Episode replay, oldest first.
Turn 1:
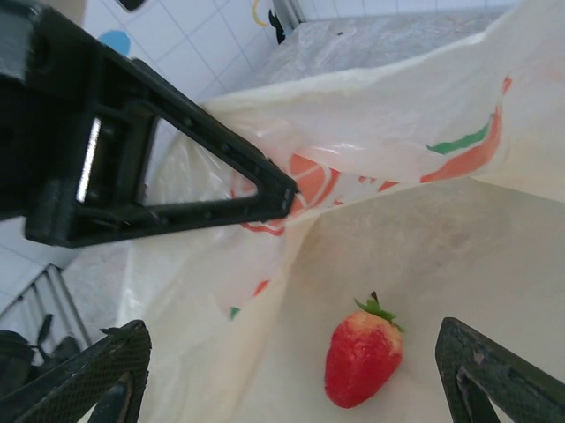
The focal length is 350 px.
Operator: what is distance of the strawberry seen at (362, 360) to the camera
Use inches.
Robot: About 10.4 inches
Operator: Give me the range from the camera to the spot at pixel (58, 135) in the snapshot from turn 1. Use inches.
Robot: About 4.1 inches
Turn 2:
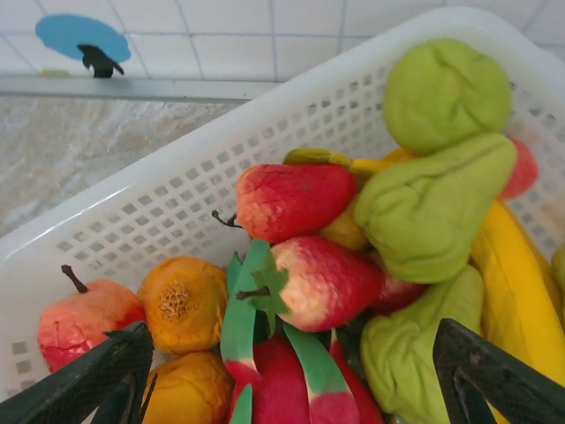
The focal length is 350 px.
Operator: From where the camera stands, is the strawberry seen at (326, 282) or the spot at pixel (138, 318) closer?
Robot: The strawberry seen at (326, 282)
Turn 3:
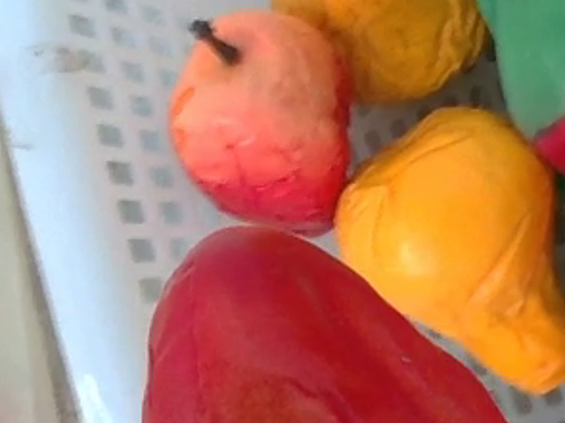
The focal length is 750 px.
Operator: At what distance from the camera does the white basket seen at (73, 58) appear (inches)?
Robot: About 7.5 inches
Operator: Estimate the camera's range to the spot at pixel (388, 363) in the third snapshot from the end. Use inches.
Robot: About 10.5 inches
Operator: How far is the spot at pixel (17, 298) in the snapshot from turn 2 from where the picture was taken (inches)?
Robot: About 7.4 inches
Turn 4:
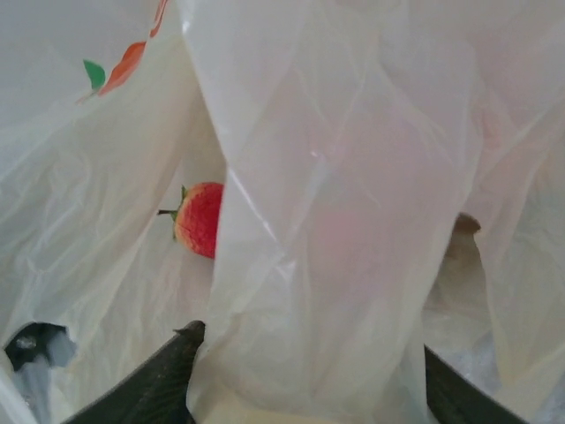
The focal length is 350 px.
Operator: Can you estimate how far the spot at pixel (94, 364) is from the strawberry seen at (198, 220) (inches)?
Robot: About 6.4 inches
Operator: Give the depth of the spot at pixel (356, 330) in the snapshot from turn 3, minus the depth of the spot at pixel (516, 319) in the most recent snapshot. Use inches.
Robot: -4.0 inches
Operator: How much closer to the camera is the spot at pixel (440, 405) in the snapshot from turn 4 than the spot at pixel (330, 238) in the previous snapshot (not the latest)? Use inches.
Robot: 6.0 inches
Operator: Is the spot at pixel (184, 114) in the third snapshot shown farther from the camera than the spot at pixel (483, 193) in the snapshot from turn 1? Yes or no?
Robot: No
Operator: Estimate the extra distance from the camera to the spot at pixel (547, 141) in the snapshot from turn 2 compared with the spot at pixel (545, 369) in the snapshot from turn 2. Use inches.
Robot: About 1.3 inches
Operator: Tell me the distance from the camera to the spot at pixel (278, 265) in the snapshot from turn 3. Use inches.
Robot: About 3.2 inches
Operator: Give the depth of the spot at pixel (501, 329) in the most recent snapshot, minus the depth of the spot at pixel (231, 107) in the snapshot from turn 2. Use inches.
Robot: -5.7 inches
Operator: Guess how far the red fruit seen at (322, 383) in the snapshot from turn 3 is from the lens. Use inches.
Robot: About 3.0 inches
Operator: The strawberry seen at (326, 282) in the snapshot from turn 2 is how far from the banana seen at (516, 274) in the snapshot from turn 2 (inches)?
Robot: About 4.1 inches
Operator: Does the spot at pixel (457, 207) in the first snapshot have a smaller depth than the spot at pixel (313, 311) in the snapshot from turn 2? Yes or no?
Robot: No
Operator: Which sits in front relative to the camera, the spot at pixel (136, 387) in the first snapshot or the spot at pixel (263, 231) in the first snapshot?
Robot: The spot at pixel (136, 387) in the first snapshot
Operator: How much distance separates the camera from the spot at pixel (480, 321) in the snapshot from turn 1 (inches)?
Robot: About 10.8 inches
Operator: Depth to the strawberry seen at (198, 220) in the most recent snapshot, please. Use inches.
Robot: About 9.2 inches
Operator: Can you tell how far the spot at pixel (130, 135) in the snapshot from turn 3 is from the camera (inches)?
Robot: About 7.6 inches
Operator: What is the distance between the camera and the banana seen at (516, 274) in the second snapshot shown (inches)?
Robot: About 7.3 inches
